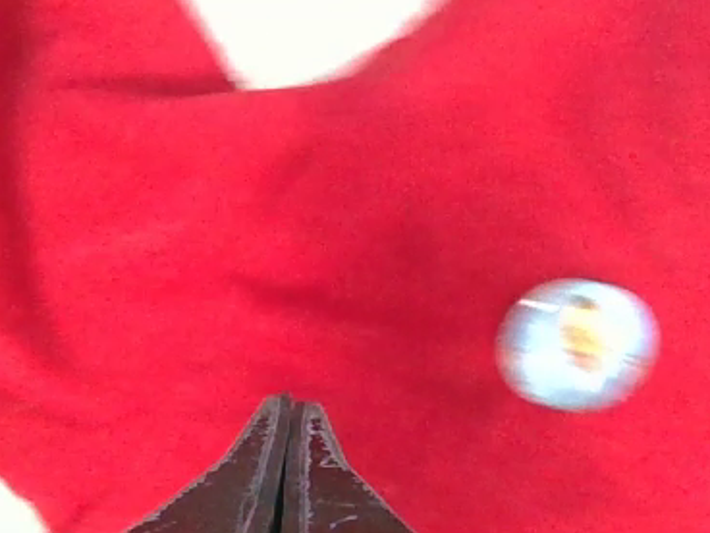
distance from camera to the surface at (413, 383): 24.2 centimetres.
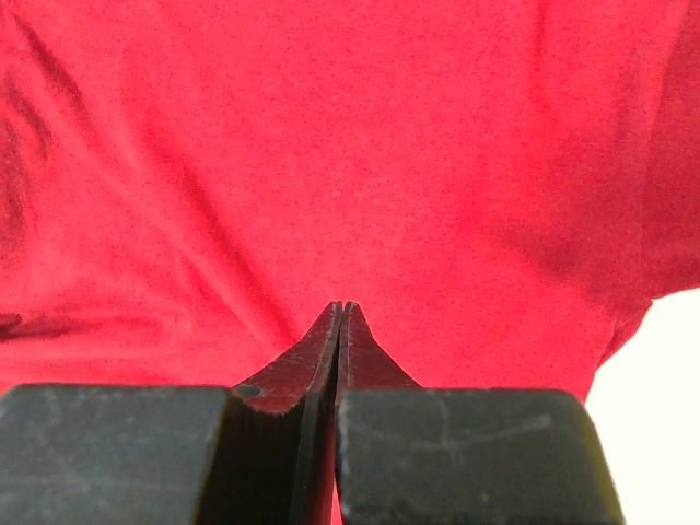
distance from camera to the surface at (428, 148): 20.5 centimetres.
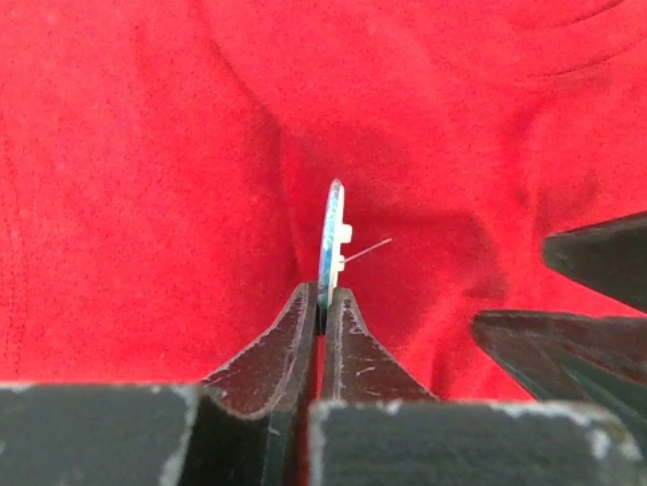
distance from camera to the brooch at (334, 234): 12.6 centimetres.
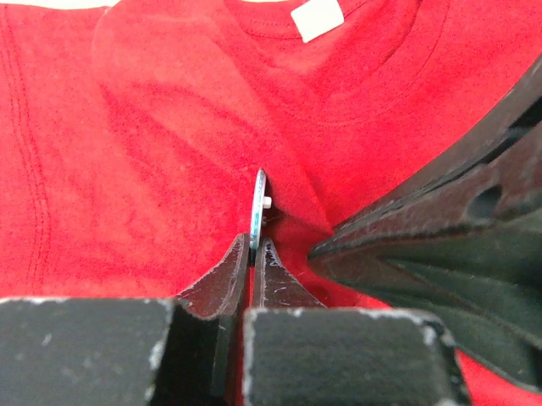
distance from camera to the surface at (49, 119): 19.4 centimetres.
